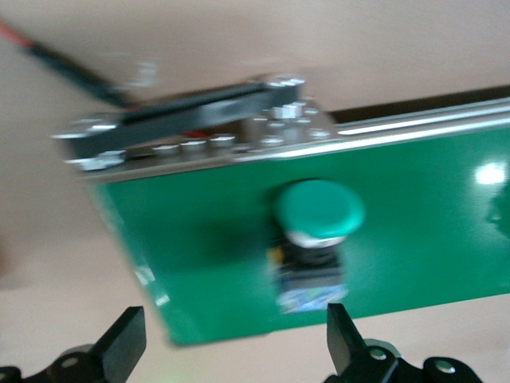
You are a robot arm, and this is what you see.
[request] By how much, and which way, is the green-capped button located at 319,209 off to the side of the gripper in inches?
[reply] right by 1.7 inches
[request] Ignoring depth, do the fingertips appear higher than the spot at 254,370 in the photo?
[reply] yes
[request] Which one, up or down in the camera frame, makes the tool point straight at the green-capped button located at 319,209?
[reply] up
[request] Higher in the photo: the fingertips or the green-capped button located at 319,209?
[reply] the green-capped button located at 319,209
